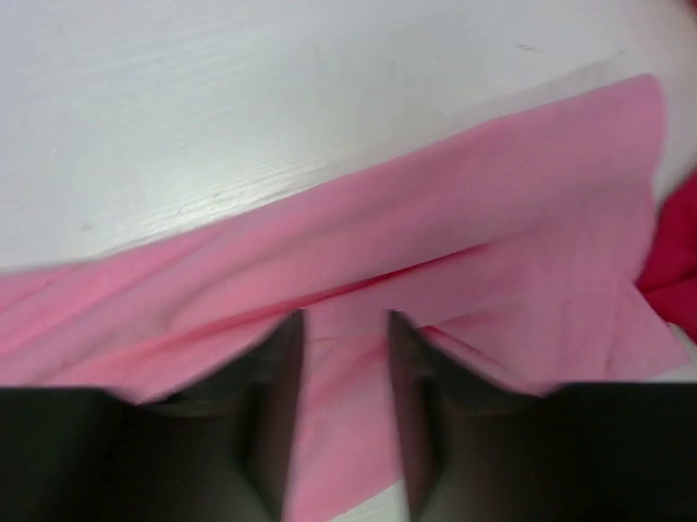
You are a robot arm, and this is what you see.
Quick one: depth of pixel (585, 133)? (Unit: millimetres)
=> The depth is 208 millimetres.
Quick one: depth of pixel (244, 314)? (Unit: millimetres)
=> The depth is 219 millimetres.
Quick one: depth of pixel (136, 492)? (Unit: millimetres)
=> The depth is 43 millimetres.
